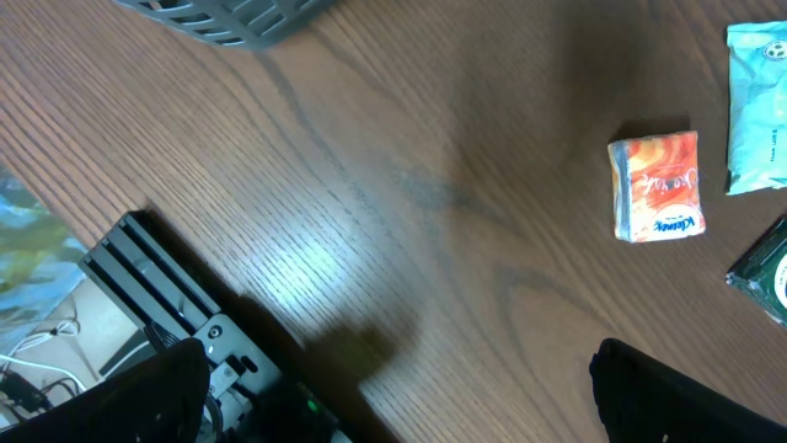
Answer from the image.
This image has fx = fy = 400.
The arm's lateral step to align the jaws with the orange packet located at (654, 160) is 0.18 m right.
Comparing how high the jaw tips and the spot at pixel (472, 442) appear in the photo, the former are higher.
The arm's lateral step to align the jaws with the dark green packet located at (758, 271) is 0.26 m right.
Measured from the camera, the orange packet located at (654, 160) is 0.27 m away.
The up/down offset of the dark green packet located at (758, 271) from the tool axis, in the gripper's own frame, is 0.09 m down.
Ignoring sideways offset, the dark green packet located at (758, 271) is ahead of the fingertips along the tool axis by 0.17 m.
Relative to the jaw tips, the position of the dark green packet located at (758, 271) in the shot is higher.
